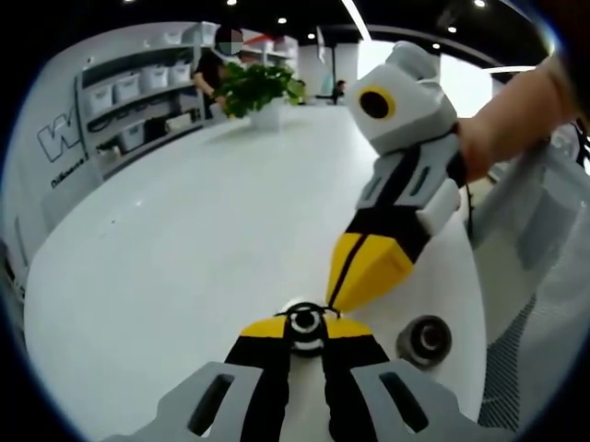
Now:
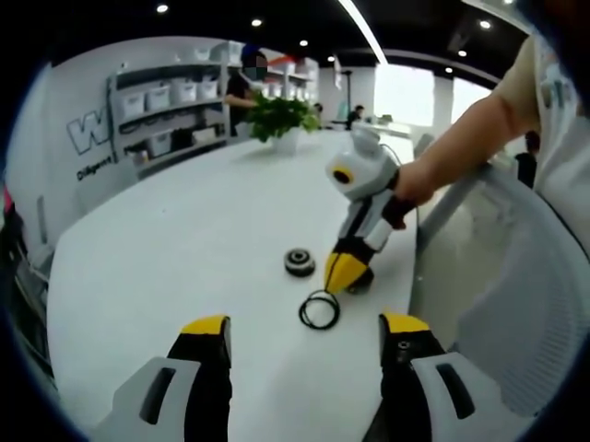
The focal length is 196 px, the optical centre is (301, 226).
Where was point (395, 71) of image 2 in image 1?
[380, 47]
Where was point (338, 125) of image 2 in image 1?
[322, 101]
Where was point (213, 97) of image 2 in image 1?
[186, 80]
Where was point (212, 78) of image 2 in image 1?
[185, 62]
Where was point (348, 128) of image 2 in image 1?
[335, 103]
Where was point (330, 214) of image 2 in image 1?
[345, 209]
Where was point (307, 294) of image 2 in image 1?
hidden
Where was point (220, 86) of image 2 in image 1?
[193, 68]
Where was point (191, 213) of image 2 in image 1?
[142, 221]
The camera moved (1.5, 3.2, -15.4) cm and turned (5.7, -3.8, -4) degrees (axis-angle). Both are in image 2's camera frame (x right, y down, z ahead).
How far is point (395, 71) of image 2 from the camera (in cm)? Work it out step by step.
In image 1: (380, 47)
Lens distortion: too large to triangulate
Depth by eye ≈ 338.0 cm
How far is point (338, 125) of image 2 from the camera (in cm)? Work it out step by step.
In image 1: (322, 101)
Lens distortion: too large to triangulate
Depth by eye ≈ 200.3 cm
